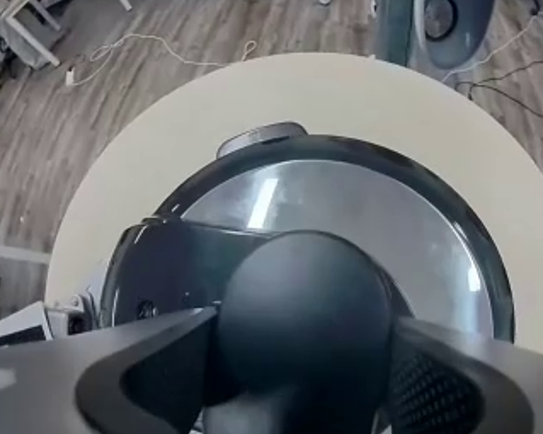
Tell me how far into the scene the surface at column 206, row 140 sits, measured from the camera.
approx. 452 mm
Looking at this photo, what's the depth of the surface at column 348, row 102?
approx. 422 mm
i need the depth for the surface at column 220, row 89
approx. 478 mm
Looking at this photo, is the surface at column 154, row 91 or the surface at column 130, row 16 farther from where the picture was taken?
the surface at column 130, row 16
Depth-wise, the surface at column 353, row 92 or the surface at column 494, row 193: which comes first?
the surface at column 494, row 193
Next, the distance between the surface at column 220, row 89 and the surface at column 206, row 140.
approx. 119 mm
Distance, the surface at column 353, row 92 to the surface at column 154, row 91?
approx. 1599 mm
